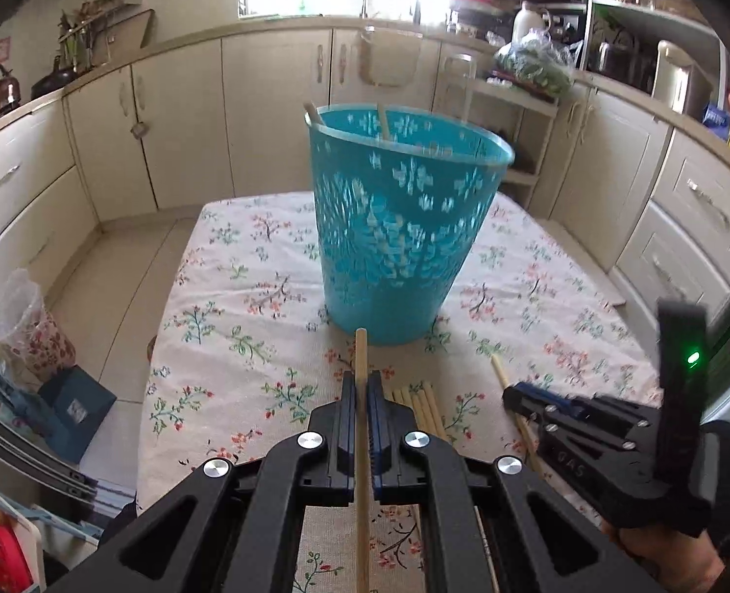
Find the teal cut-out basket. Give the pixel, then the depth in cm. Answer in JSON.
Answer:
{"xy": [402, 221], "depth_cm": 15.1}

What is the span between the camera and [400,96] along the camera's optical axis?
879 millimetres

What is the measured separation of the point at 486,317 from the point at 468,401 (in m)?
0.10

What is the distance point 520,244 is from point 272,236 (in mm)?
322

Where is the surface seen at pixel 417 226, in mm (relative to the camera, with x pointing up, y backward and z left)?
(36, -153, -27)

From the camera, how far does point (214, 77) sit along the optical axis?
0.72 metres

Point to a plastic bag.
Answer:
(30, 329)

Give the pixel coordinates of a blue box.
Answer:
[77,407]

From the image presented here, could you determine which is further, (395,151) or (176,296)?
(176,296)

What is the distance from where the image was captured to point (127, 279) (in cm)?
84.5

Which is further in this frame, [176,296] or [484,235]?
[484,235]

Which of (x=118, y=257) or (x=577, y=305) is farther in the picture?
(x=118, y=257)

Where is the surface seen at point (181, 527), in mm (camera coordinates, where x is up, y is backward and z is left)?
(-51, -43, 41)

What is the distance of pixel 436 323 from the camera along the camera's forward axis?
10.34 inches

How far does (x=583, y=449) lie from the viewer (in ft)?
0.36

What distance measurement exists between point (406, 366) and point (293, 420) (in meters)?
0.10

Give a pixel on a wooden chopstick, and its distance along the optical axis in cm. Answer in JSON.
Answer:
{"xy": [361, 358], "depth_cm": 13.3}

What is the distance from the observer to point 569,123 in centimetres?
68.6

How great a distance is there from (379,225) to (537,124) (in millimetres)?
1091

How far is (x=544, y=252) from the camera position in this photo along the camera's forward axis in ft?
1.19

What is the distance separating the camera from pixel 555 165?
80.9 centimetres
